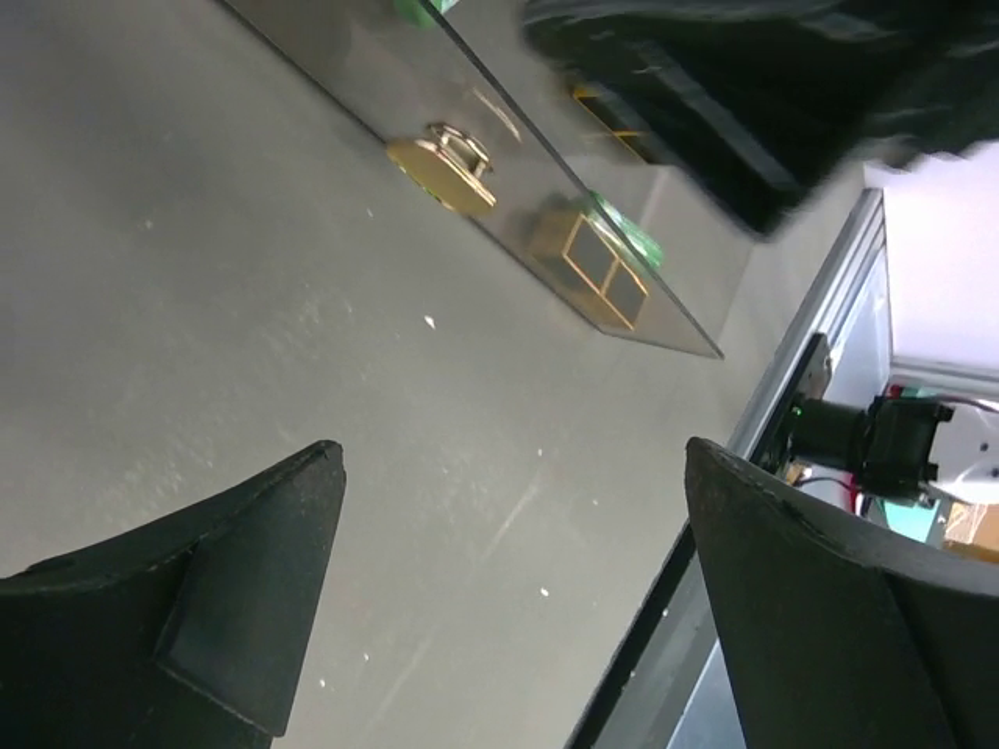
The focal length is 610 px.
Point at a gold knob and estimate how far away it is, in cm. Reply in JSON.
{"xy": [445, 164], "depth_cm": 18.6}
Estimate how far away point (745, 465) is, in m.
0.121
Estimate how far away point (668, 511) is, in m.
0.453
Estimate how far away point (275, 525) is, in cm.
10.8
